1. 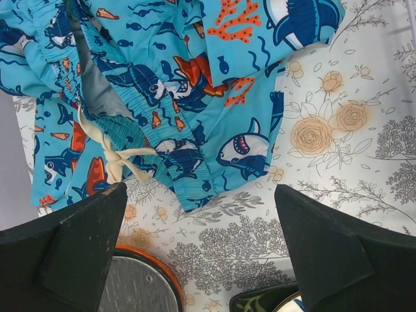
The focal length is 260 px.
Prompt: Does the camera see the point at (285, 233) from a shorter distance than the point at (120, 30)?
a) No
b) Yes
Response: b

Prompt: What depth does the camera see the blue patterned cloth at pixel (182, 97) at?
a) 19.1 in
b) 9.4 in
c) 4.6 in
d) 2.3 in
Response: b

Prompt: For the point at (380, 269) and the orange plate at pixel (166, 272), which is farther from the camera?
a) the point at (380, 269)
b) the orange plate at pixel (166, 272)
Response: b

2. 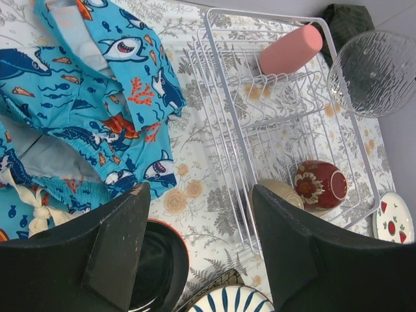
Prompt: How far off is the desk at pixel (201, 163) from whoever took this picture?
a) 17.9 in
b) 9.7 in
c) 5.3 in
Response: a

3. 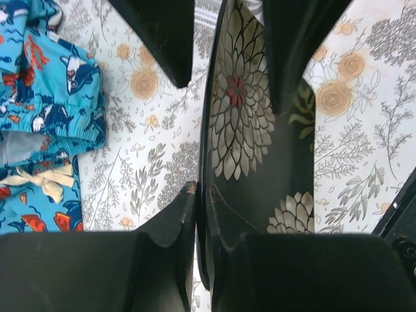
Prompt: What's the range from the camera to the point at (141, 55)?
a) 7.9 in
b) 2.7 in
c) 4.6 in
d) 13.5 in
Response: d

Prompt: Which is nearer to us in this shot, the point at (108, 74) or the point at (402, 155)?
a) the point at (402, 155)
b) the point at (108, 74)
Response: a

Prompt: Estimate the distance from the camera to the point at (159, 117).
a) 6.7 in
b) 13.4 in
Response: b

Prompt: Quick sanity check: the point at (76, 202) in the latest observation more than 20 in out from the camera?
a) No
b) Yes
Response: a

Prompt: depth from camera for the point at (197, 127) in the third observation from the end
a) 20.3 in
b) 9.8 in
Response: b

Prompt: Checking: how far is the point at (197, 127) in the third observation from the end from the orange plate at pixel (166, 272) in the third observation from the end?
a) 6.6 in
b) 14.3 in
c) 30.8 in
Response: a

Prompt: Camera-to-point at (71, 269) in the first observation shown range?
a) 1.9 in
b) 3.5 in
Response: b

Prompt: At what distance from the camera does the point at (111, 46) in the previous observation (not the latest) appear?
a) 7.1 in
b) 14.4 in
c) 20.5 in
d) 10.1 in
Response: b

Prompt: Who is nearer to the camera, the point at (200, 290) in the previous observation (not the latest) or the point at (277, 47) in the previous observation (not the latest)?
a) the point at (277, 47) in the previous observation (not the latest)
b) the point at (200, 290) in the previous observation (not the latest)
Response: b

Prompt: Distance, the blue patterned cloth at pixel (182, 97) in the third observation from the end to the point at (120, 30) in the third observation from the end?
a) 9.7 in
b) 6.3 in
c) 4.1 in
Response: c

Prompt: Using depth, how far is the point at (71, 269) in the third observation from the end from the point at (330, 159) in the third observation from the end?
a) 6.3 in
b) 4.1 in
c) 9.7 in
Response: c

